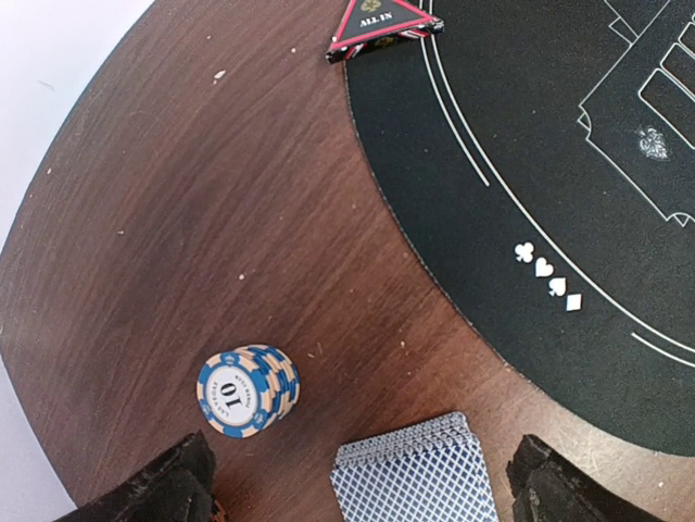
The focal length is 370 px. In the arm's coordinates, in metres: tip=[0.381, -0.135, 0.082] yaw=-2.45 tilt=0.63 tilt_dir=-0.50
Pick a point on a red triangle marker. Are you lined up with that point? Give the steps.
Red triangle marker: pixel (373, 24)
Spot straight below the gripper: (400, 409)
Gap right in the image ≈ -0.006 m
Gap up in the image ≈ 0.203 m
Image right, in the arm's axes = (cos(yaw), sin(yaw)) = (cos(-2.45), sin(-2.45)) = (-0.770, -0.638)
Image up, in the arm's axes = (-sin(yaw), cos(yaw)) = (0.638, -0.770)
Move = gap right · image right + gap up · image up = -0.006 · (-0.770, -0.638) + 0.203 · (0.638, -0.770) = (0.134, -0.152) m
New position = tip + move = (0.381, -0.135) + (0.134, -0.152) = (0.515, -0.287) m
Length of the move = √(0.134² + (-0.152)²) = 0.203 m
Lined up (within 0.02 m)? 0.203 ≥ 0.02, so no
